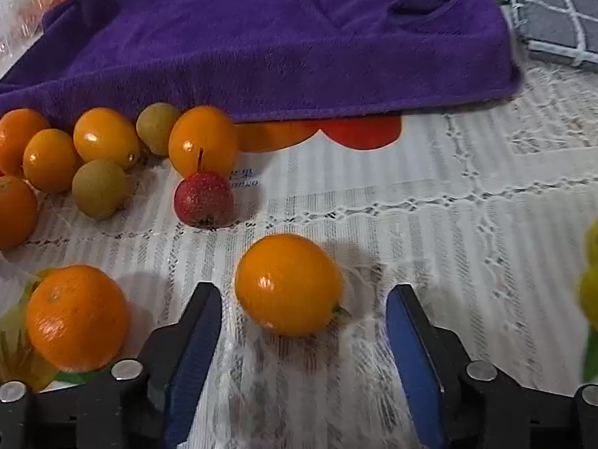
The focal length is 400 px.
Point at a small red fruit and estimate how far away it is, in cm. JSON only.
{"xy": [203, 201], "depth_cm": 15.0}
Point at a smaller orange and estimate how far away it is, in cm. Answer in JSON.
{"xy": [51, 160], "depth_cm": 17.8}
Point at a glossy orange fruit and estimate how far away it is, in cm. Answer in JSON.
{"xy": [76, 310], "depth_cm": 11.3}
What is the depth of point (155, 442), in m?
0.062
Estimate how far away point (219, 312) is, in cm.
11.3
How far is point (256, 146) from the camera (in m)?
0.190
